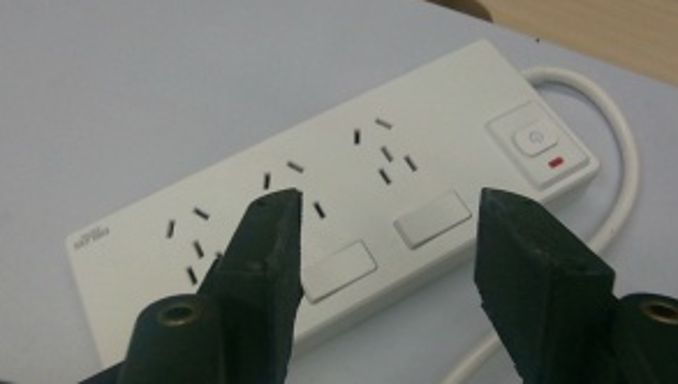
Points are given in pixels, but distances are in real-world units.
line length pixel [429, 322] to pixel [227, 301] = 15.1 cm
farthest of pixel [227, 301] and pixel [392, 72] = pixel [392, 72]
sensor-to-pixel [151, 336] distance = 6.7 cm
